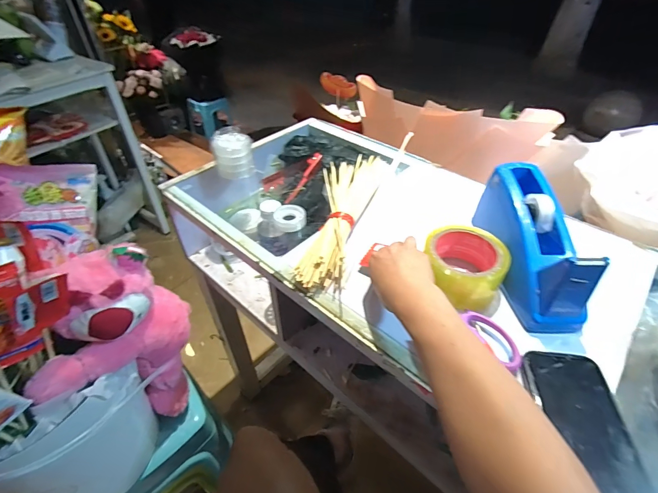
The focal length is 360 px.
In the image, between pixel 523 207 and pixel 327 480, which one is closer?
pixel 523 207

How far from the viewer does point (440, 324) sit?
317 millimetres

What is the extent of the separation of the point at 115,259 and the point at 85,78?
1.109 metres

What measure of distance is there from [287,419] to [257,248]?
2.587ft

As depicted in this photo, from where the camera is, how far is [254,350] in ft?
3.938

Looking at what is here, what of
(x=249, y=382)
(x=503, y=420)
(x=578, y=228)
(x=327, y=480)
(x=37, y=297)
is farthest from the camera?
(x=249, y=382)

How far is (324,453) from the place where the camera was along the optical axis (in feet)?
2.416

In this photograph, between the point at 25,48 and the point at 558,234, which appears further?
the point at 25,48

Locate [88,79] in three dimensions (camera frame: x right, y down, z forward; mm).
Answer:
(-844, -588, 1247)

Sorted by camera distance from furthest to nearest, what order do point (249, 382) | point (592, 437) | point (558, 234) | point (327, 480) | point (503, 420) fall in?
point (249, 382)
point (327, 480)
point (558, 234)
point (592, 437)
point (503, 420)

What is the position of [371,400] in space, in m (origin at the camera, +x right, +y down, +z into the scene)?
(0.063, 0.227, 0.522)

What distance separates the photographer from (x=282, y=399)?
3.715ft

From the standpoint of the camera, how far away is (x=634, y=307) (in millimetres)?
447

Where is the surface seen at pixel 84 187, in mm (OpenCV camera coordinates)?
(-346, -84, 502)

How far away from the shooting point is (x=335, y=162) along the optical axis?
70.1 cm

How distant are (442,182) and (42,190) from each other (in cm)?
61.3

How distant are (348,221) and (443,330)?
0.257 meters

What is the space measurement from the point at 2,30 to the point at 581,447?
183.1 cm

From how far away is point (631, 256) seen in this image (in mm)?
512

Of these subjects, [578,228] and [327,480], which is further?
[327,480]

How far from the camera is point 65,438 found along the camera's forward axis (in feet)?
1.443

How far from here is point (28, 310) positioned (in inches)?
15.29

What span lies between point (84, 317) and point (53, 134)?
1.192 meters
